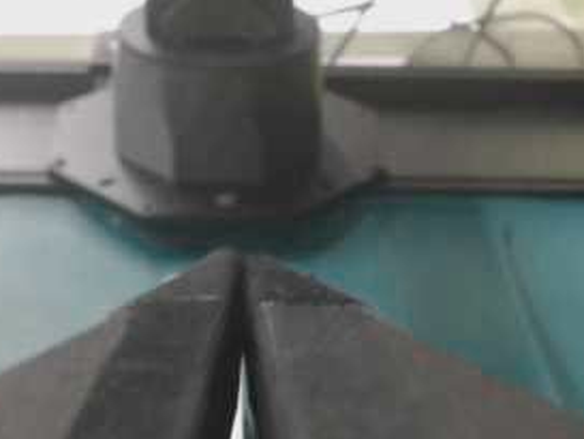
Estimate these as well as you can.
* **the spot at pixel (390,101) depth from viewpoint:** 723 mm
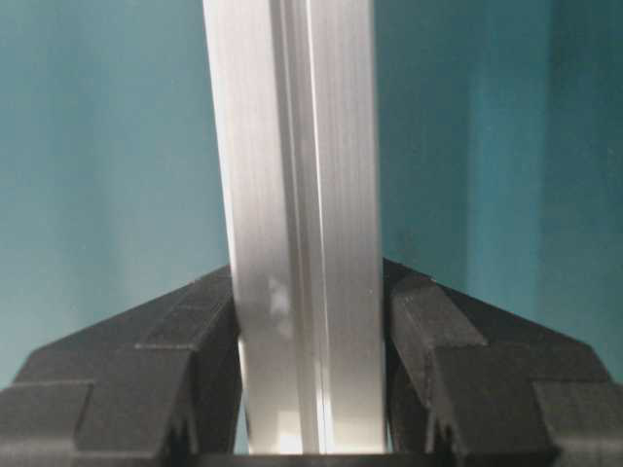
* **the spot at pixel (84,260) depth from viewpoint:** 246 mm
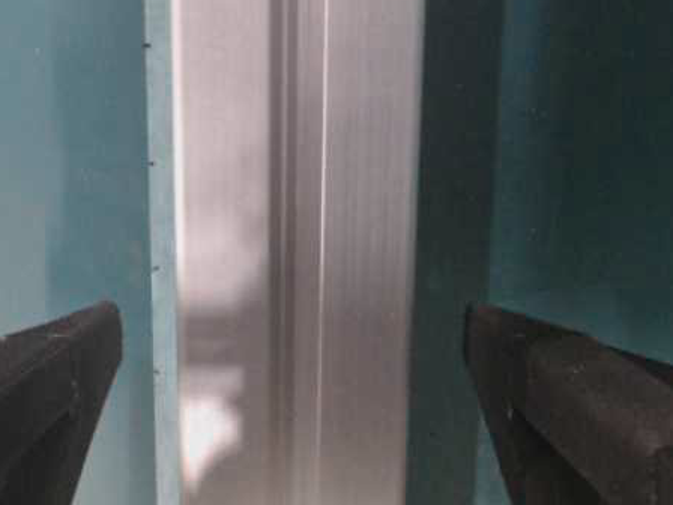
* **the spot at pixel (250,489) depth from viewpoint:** 115 mm
